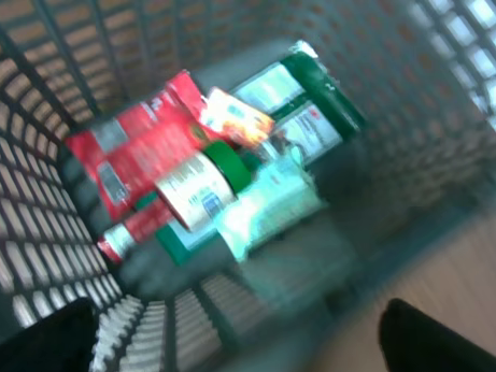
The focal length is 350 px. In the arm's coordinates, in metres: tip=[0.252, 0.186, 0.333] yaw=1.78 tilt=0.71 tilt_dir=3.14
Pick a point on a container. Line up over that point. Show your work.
Container: pixel (14, 71)
Going straight down, the gripper lands at: (184, 286)
Offset right in the picture ≈ -0.152 m
Offset up in the picture ≈ 0.173 m
Picture right, in the arm's axes = (cos(yaw), sin(yaw)) = (cos(1.78), sin(1.78)) = (-0.208, 0.978)
Picture up, in the arm's axes = (-sin(yaw), cos(yaw)) = (-0.978, -0.208)
Move = offset right × picture right + offset up × picture up = -0.152 × (-0.208, 0.978) + 0.173 × (-0.978, -0.208) = (-0.138, -0.185) m
Target = tip + move = (0.252, 0.186) + (-0.138, -0.185) = (0.114, 0.001) m
Length of the move = √((-0.138)² + (-0.185)²) = 0.231 m
Lined up before the move (within 0.02 m)? 0.231 ≥ 0.02, so no
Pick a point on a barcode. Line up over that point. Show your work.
Barcode: pixel (115, 188)
Going straight down, the gripper lands at: (184, 286)
Offset right in the picture ≈ -0.079 m
Offset up in the picture ≈ 0.102 m
Picture right, in the arm's axes = (cos(yaw), sin(yaw)) = (cos(1.78), sin(1.78)) = (-0.208, 0.978)
Picture up, in the arm's axes = (-sin(yaw), cos(yaw)) = (-0.978, -0.208)
Move = offset right × picture right + offset up × picture up = -0.079 × (-0.208, 0.978) + 0.102 × (-0.978, -0.208) = (-0.083, -0.098) m
Target = tip + move = (0.252, 0.186) + (-0.083, -0.098) = (0.169, 0.088) m
Length of the move = √((-0.083)² + (-0.098)²) = 0.128 m
Lined up before the move (within 0.02 m)? 0.128 ≥ 0.02, so no
